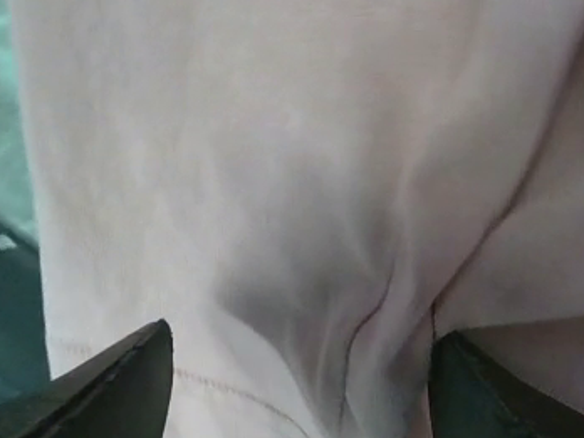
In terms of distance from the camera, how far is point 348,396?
0.520ft

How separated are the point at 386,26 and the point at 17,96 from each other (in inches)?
3.60

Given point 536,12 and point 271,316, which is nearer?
point 536,12

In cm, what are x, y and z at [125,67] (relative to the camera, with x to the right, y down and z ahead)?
(-3.7, -3.3, 15.0)

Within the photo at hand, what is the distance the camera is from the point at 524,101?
0.378 feet

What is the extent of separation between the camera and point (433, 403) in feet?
0.432

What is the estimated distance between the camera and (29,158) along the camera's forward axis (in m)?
0.169

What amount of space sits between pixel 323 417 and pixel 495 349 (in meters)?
0.049

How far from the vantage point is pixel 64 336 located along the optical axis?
0.633 ft

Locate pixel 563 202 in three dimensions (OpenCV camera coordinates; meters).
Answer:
(0.049, -0.003, 0.117)

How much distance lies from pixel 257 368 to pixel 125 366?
65mm

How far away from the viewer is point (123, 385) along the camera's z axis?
112 mm

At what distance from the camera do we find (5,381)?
0.749 feet

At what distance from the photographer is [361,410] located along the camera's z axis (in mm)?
157

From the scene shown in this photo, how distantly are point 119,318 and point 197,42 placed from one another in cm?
8.2

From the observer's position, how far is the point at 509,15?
0.112 meters

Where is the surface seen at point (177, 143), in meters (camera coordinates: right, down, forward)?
(-0.027, -0.017, 0.156)

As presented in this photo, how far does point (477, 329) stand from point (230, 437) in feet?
0.286

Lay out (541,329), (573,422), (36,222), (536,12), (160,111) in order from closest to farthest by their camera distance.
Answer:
(573,422) → (536,12) → (541,329) → (160,111) → (36,222)

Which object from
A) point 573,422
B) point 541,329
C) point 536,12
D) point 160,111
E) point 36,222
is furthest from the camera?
point 36,222

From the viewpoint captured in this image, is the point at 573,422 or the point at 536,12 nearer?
the point at 573,422

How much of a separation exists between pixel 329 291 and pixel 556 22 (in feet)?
0.244

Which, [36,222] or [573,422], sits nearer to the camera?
[573,422]
